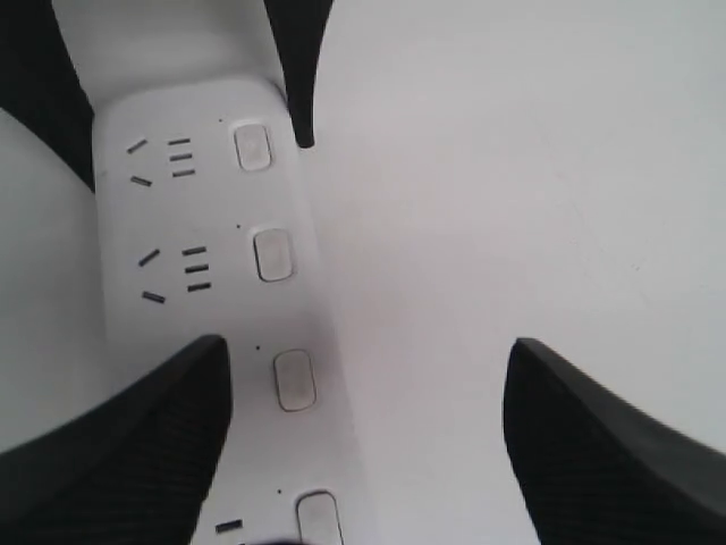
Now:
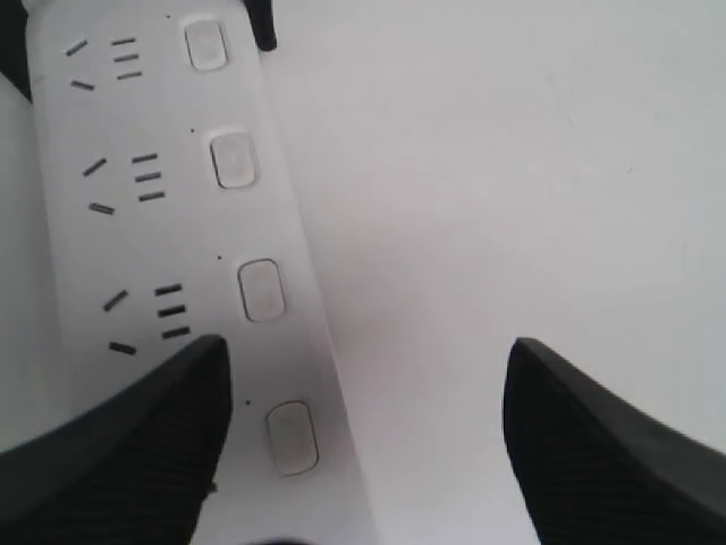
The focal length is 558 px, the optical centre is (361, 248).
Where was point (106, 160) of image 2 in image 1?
[159, 251]
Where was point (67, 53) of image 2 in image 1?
[128, 151]
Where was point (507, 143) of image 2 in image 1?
[521, 238]
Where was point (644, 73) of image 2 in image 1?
[651, 175]
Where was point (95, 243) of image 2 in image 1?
[147, 329]
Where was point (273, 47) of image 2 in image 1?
[311, 145]
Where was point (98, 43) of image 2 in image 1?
[156, 143]
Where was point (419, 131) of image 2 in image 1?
[440, 223]
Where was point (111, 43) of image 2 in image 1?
[168, 143]
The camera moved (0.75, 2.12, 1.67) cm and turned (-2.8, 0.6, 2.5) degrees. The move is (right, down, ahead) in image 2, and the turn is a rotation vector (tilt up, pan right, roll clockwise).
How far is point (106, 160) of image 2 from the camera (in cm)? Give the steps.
Match in image 1: (159, 251)
Lens distortion: small
Corrected for the turn = (159, 251) rotated by (2.8, -0.6, -2.5) degrees = (152, 233)
Parallax in y = 233 − 160 = 73 px
Pixels from centre = 233 − 248 = -15 px
Depth = (focal length × move down − pixels from centre × move ahead) / parallax = (558 × 2.12 − (-15) × 1.67) / 73 = (1182.96 − (-25.05)) / 73 = 1208.01 / 73 = 16.5 cm
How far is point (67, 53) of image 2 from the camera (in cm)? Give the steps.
Match in image 1: (128, 151)
Lens distortion: small
Corrected for the turn = (128, 151) rotated by (2.8, -0.6, -2.5) degrees = (114, 133)
Parallax in y = 133 − 53 = 80 px
Pixels from centre = 133 − 248 = -115 px
Depth = (focal length × move down − pixels from centre × move ahead) / parallax = (558 × 2.12 − (-115) × 1.67) / 80 = (1182.96 − (-192.05)) / 80 = 1375.01 / 80 = 17.2 cm
